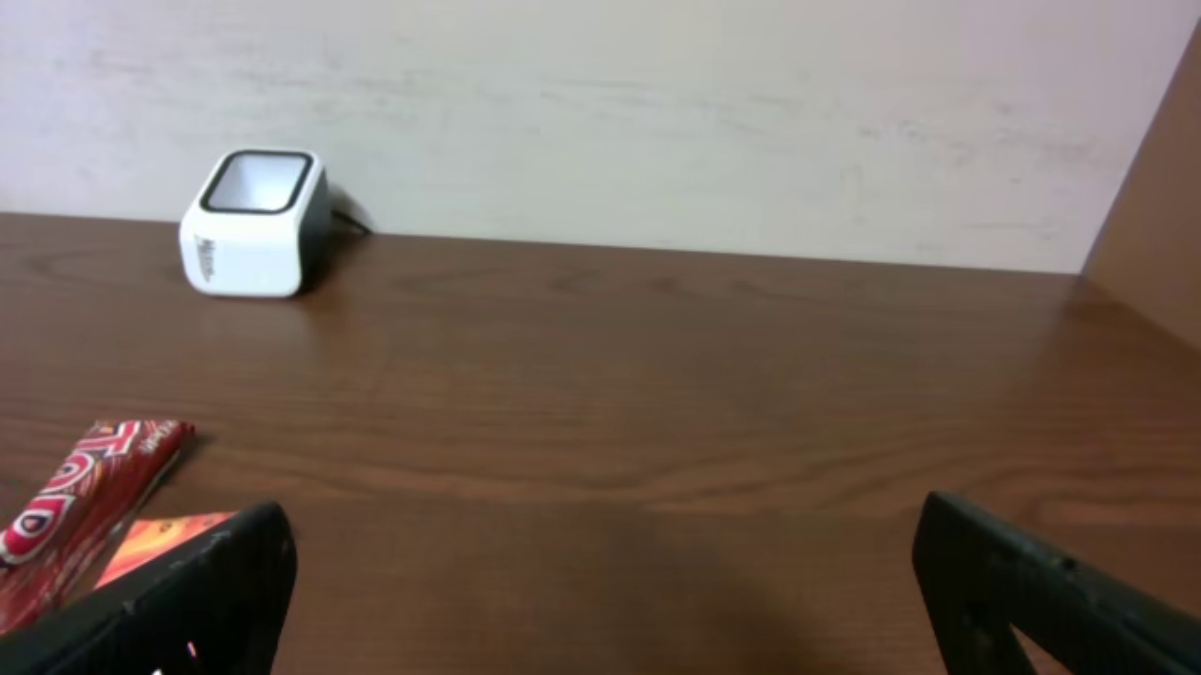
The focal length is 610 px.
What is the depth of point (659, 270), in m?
0.560
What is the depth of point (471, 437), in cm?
35.1
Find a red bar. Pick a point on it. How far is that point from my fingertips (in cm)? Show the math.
Where the fingertips would meet: at (593, 558), depth ≈ 9.5 cm
Red bar: at (85, 497), depth ≈ 26.0 cm
Forward = object depth - fingertip depth = 26.0 - 9.5 = 16.5 cm
Right of the fingertips ≈ -22.0 cm
Down from the fingertips ≈ 3.6 cm
Distance = √(forward² + right² + down²) = √(16.5² + (-22.0)² + 3.6²) = 27.7 cm
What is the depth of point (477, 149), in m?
0.555
